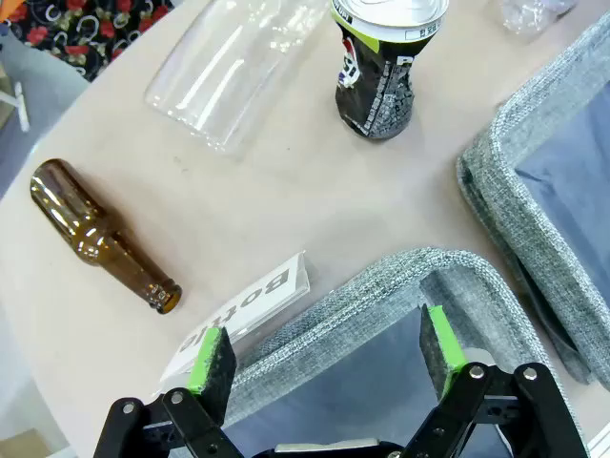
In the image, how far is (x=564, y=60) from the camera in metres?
0.15

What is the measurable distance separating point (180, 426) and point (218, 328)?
0.06 metres

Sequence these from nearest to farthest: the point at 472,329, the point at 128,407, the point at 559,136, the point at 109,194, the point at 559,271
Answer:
the point at 128,407 < the point at 559,271 < the point at 472,329 < the point at 559,136 < the point at 109,194

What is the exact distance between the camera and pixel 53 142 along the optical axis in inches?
12.29

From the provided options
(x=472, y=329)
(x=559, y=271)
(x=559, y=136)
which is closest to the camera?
(x=559, y=271)

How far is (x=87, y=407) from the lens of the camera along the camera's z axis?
27.2cm

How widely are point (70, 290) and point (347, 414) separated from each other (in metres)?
0.28

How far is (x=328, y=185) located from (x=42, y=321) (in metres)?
0.33

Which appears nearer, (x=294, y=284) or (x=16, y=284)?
(x=294, y=284)

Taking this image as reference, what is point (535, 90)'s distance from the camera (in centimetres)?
15.0

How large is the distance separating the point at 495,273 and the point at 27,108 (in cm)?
200.3

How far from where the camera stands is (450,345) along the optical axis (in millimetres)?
107

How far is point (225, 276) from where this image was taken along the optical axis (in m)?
0.26

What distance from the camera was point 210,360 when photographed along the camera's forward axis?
0.11m

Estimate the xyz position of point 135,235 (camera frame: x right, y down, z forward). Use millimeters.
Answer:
(-148, 1, 277)

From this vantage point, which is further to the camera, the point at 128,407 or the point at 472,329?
the point at 472,329

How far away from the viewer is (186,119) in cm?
27.9

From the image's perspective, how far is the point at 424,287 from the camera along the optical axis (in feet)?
0.73

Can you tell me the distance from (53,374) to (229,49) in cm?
38.2

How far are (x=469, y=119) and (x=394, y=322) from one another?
165mm

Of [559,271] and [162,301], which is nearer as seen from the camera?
[559,271]

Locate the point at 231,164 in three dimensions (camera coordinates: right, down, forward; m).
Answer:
(-0.059, -0.055, 0.268)

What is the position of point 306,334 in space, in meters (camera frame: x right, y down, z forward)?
(0.000, 0.050, 0.169)
